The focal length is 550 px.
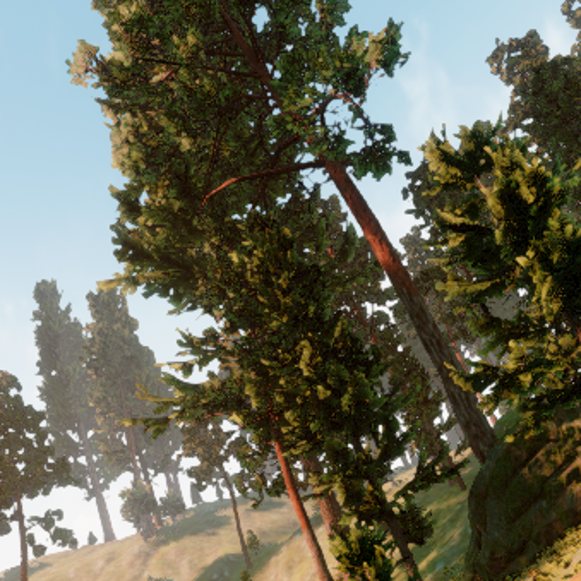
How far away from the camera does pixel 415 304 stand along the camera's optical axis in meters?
32.4

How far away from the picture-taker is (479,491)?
26707 millimetres

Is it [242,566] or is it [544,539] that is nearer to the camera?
[544,539]

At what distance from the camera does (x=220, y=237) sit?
125 feet

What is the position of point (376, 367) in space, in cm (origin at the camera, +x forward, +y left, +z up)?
(2729, -437, -399)

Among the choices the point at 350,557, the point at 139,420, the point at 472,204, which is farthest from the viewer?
the point at 139,420

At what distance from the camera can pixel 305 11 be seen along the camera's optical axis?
131 feet

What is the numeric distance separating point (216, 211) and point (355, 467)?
2078 centimetres

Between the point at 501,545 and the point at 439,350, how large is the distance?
36.0 ft

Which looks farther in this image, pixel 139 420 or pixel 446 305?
pixel 446 305

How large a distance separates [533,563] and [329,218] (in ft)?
108

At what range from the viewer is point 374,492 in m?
23.8

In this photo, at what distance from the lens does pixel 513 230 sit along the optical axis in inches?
777

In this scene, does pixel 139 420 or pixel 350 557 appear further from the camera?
pixel 139 420

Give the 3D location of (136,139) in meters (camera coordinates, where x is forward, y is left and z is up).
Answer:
(40.10, 10.62, 10.19)

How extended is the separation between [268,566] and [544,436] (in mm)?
46021

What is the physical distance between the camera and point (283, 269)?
31.1 meters

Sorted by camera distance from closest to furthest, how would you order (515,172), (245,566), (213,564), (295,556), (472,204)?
(515,172) → (472,204) → (295,556) → (245,566) → (213,564)

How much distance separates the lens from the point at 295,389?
98.9 ft

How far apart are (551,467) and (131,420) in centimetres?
2992

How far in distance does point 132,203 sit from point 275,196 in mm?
11911

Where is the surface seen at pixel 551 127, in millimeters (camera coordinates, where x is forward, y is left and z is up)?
(45359, -21004, 12780)

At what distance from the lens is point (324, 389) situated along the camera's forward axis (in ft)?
84.8
